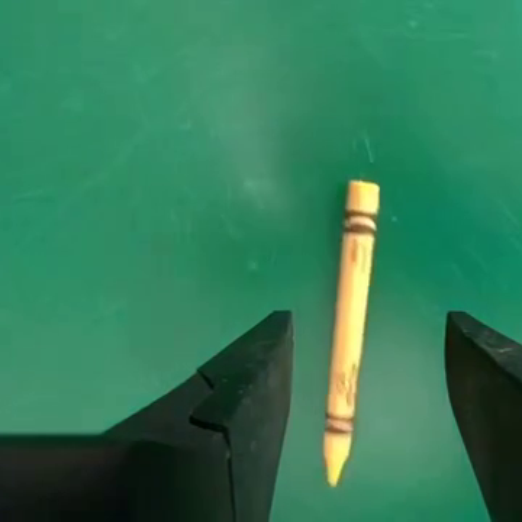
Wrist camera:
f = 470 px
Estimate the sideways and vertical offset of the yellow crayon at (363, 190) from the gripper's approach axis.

Left: 0.002 metres, up: 0.028 metres

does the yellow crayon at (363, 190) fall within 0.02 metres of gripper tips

No

